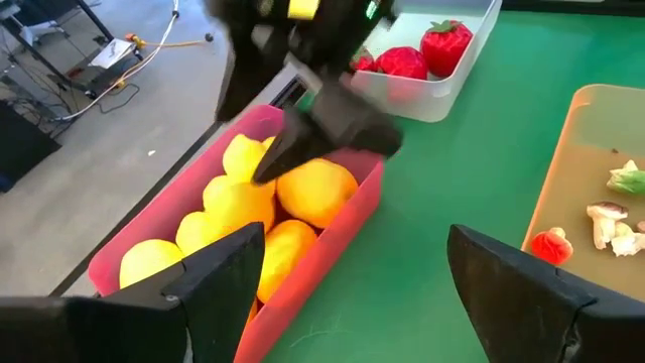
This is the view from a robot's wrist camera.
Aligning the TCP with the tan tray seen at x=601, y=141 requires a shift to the right.
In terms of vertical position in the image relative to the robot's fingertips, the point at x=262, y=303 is further down.
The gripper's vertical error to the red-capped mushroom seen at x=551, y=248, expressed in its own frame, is 82 millimetres down.
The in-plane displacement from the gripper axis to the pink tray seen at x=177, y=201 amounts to 175 millimetres left and 86 millimetres down.
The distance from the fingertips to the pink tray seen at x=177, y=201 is 307 millimetres.
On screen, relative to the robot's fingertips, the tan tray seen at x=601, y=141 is higher.
